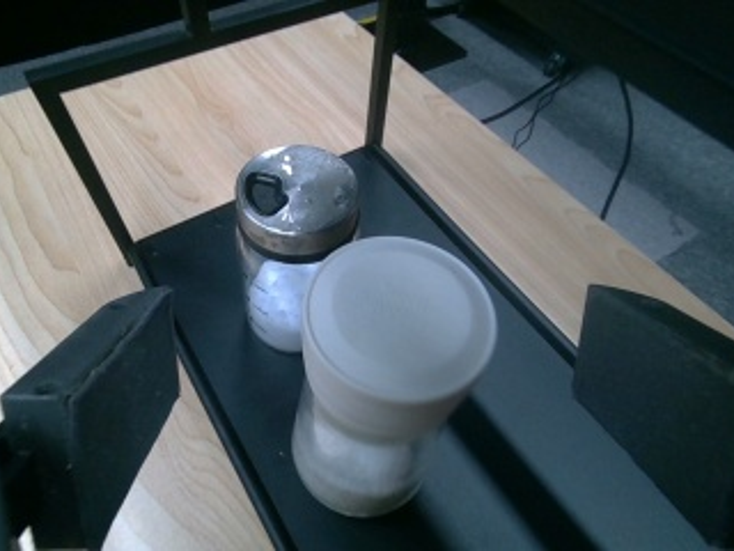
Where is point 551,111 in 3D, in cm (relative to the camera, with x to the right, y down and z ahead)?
(58.5, -52.3, 164.0)

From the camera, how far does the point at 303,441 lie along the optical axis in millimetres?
214

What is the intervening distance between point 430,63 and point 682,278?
1.022 metres

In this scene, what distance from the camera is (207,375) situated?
0.899ft

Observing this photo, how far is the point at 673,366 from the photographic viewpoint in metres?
0.077

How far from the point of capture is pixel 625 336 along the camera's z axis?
0.285 feet

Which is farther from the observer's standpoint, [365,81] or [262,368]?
[365,81]

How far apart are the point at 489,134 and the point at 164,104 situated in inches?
11.31

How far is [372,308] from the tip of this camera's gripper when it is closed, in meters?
0.033

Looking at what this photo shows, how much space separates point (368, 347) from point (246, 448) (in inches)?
5.86

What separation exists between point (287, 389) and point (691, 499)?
22.2 cm

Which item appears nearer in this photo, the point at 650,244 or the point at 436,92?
the point at 436,92

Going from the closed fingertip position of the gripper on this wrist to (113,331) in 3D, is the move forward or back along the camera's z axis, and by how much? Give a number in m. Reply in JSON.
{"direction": "back", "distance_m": 0.039}

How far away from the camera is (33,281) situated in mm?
314

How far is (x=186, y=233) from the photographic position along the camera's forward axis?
331 millimetres

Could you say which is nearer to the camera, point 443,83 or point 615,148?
point 615,148

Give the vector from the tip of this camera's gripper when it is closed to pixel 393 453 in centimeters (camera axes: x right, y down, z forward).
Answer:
(0.9, 5.6, 6.5)

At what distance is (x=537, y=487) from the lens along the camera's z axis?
10.20 inches

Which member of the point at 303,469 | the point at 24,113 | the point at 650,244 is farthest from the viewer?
the point at 650,244

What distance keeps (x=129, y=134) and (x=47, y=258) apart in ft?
0.436

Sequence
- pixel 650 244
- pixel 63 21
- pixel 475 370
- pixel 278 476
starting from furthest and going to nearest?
pixel 63 21 → pixel 650 244 → pixel 278 476 → pixel 475 370

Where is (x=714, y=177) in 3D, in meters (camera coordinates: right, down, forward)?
(0.991, -0.279, 1.505)

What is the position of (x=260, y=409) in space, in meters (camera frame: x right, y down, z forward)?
(-0.058, 0.073, 0.266)

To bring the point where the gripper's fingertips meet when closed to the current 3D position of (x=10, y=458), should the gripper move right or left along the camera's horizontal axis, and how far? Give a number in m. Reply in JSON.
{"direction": "left", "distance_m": 0.043}

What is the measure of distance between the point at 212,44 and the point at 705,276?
54.34 inches

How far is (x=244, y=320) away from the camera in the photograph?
0.976ft

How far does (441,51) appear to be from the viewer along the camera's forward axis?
1775 mm
